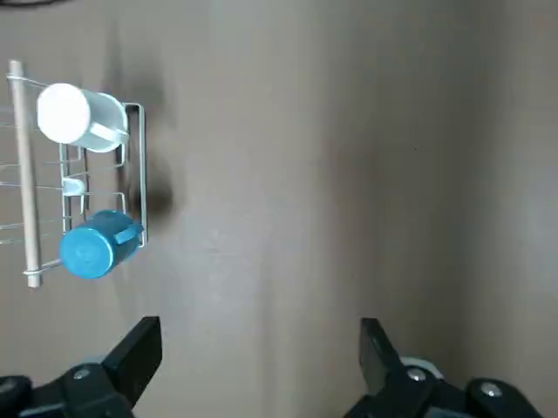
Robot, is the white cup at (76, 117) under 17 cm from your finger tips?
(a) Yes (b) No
b
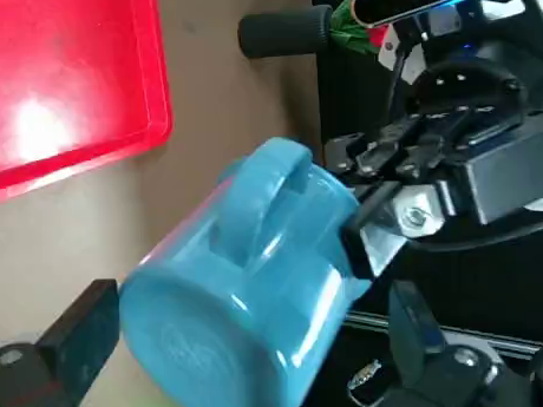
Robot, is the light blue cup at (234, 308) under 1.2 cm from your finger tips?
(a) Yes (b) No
b
